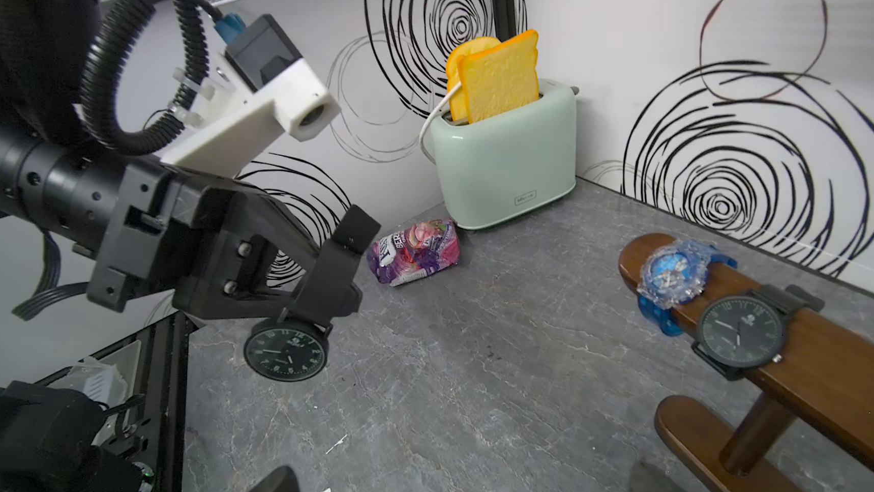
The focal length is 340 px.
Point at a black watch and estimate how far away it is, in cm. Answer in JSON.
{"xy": [742, 322], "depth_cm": 19.6}
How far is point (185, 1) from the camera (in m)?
0.162
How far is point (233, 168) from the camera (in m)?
0.195
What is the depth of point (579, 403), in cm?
34.6
